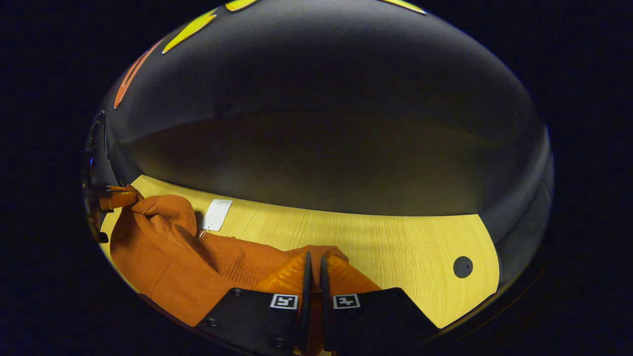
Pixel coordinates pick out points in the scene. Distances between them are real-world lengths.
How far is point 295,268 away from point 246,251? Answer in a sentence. A straight line from point 295,268 to point 246,251 would be 5.8 inches long.
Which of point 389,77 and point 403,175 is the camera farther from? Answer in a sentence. From the camera's viewpoint, the farther of point 389,77 and point 403,175 is point 403,175.
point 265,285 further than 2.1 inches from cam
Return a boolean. true
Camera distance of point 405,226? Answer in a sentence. Seen from the camera, point 405,226 lies at a depth of 10.4 inches.
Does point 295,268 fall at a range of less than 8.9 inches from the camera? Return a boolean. true
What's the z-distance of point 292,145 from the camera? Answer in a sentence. The camera is separated from point 292,145 by 7.2 inches.
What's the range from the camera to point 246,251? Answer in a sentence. The range from the camera to point 246,251 is 8.3 inches.
